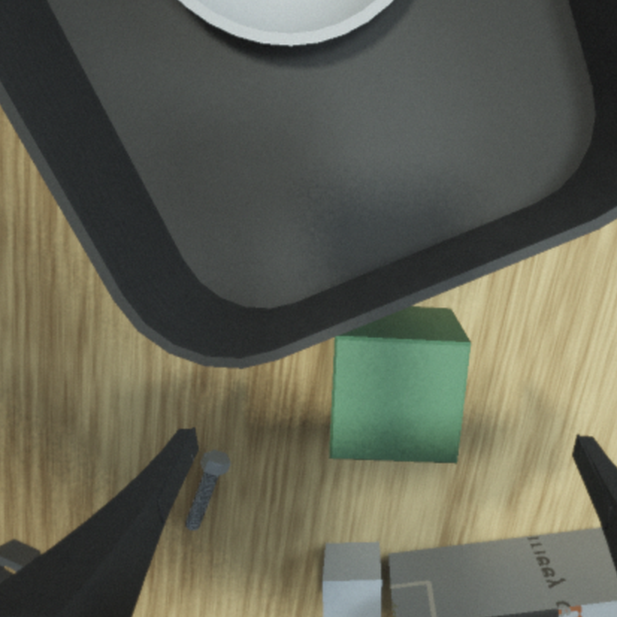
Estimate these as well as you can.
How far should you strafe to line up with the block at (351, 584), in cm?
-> left 1.3cm
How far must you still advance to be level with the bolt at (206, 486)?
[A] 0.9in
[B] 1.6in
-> [B]
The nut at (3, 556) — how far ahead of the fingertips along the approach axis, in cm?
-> 3.0cm
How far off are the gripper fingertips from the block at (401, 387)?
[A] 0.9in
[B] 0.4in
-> [A]
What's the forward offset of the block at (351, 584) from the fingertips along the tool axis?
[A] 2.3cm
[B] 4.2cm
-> [A]
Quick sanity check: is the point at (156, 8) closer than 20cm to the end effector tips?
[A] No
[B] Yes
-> [B]
